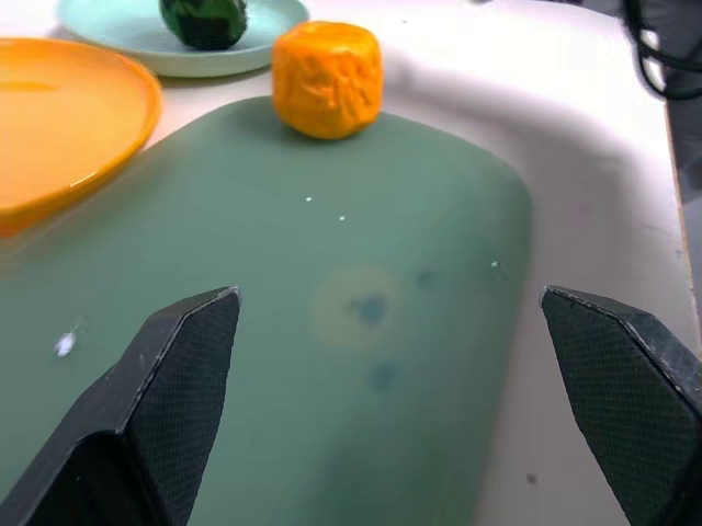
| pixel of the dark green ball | (x=205, y=20) |
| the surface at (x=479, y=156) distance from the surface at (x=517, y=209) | 2.1 inches |
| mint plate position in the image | (x=263, y=24) |
